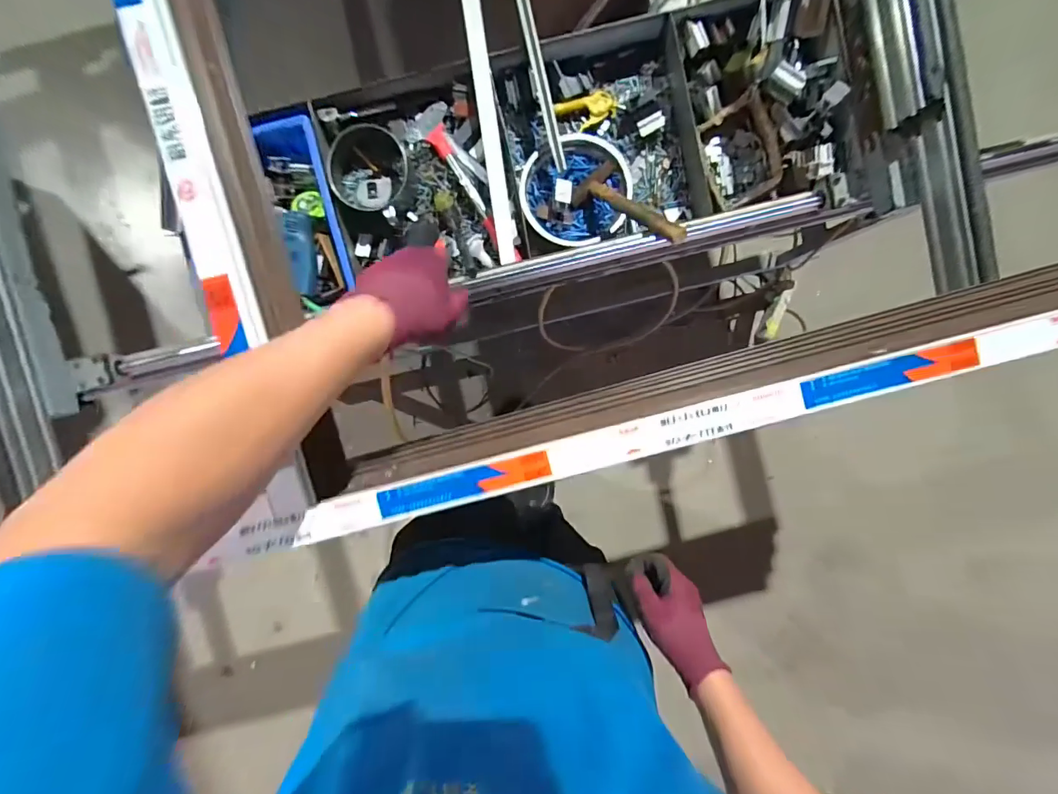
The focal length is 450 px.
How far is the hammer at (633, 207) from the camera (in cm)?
77.3
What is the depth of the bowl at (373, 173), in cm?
85.9
